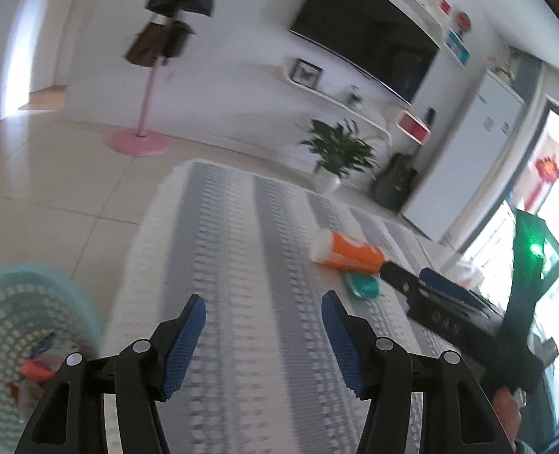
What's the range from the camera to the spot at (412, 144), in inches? Roughly 72.8 in from the viewpoint.
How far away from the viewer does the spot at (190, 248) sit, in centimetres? It's roughly 27.4 cm from the lens.
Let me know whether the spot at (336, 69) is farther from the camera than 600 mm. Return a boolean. True
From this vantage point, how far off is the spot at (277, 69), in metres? 1.313 m.
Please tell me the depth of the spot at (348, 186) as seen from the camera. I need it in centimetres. I'd say 202.6 cm.
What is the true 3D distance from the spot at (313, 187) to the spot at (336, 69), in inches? Best guess: 33.7 in.
